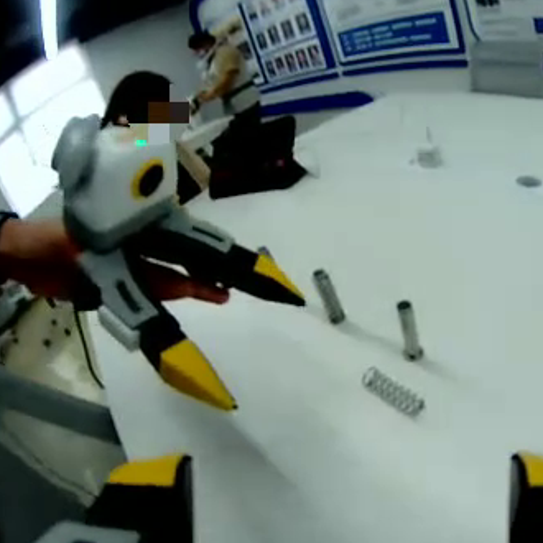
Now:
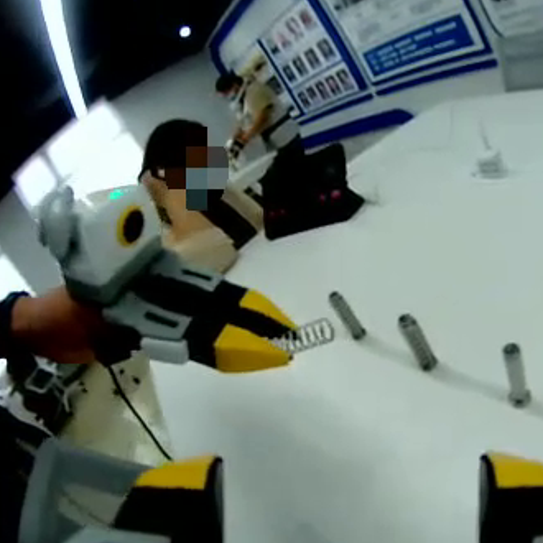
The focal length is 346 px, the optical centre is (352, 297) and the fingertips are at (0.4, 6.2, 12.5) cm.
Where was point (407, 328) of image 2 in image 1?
[320, 282]
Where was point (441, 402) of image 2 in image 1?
[348, 355]
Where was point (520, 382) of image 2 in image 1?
[413, 338]
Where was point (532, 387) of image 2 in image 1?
[424, 345]
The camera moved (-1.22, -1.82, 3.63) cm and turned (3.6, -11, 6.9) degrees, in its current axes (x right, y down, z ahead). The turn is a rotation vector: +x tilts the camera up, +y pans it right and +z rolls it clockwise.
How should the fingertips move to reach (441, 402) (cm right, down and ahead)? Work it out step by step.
Same point in image 1: (348, 355)
Lens distortion: too large to triangulate
Depth ≈ 25.2 cm
Right of the camera ≈ 6.9 cm
Down from the camera ≈ 8.1 cm
Offset = (right, down, depth) - fingertips = (6.9, 8.1, 25.2) - (0.4, 6.2, 12.5) = (6.5, 1.9, 12.7) cm
Between the fingers? no
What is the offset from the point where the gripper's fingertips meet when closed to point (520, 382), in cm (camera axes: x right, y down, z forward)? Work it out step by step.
Same point in image 1: (413, 338)
Lens distortion: too large to triangulate
Depth ≈ 20.3 cm
Right of the camera ≈ 11.0 cm
Down from the camera ≈ 5.6 cm
Offset = (right, down, depth) - fingertips = (11.0, 5.6, 20.3) - (0.4, 6.2, 12.5) = (10.6, -0.6, 7.8) cm
Between the fingers? no
